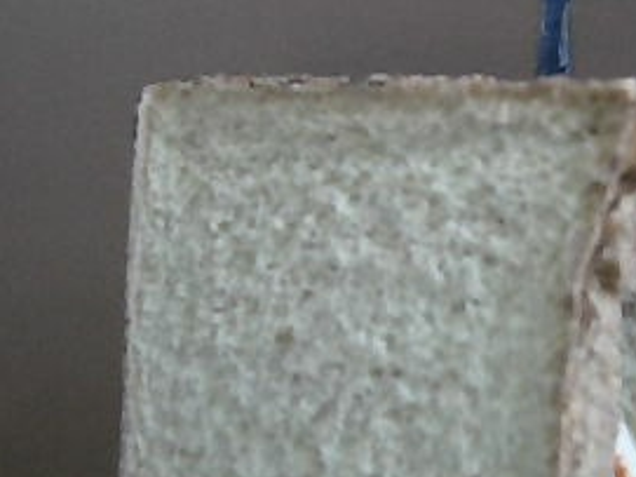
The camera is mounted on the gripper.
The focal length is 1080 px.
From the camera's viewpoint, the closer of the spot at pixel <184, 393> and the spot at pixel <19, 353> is the spot at pixel <184, 393>.
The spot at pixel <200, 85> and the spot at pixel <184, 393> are 57 mm apart.
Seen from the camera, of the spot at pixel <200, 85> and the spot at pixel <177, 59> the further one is the spot at pixel <177, 59>.
